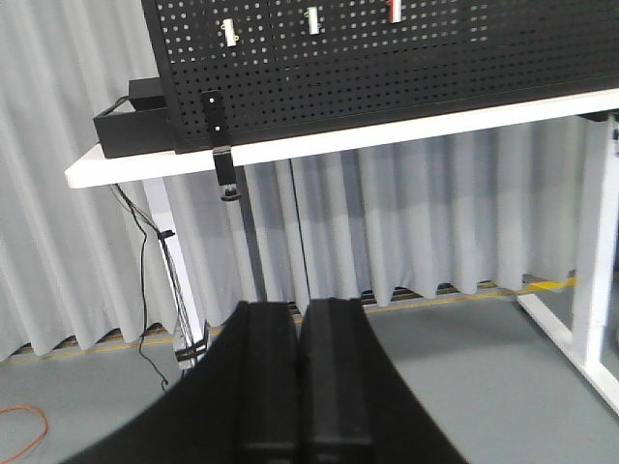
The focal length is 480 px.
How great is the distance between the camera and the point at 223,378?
84 mm

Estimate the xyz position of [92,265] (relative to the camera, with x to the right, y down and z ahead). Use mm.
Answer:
(-704, 187, 1643)

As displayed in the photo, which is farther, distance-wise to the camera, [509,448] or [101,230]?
[101,230]

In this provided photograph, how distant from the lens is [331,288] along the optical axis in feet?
5.613

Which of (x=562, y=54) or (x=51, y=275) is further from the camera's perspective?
(x=51, y=275)

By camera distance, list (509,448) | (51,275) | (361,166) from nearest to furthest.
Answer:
1. (509,448)
2. (361,166)
3. (51,275)

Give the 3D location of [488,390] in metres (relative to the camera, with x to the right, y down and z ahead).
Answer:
(0.529, 0.497, 1.332)

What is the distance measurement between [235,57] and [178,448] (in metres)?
0.730

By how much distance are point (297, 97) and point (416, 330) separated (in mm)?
1096

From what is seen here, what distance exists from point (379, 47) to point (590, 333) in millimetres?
1026

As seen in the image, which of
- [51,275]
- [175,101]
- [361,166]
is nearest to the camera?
[175,101]

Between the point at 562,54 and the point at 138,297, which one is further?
the point at 138,297

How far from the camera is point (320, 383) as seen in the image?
0.281 feet

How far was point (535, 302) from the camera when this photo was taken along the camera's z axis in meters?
1.635

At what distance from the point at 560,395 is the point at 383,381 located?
4.787 ft

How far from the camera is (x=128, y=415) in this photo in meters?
1.394

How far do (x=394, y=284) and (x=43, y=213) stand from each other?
3.930ft

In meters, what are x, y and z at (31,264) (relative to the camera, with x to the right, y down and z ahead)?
(-0.894, 0.180, 1.614)

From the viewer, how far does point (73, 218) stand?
1582 millimetres

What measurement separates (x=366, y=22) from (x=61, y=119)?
1063mm

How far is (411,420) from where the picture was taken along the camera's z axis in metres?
0.073

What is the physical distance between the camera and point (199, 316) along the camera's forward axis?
1.195 meters

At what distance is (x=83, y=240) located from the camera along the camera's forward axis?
5.292 ft
